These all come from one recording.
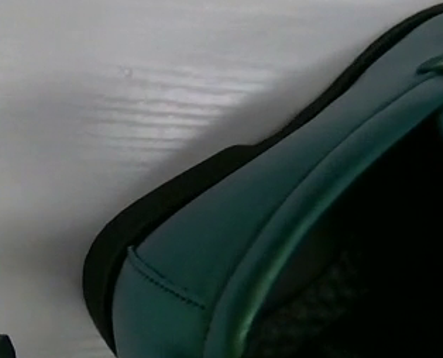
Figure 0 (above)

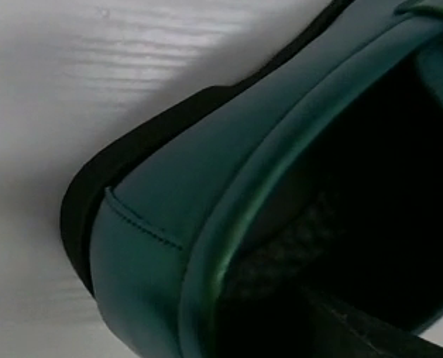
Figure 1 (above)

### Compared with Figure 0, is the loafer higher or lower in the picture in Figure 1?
Higher.

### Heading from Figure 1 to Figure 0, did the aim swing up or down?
Up.

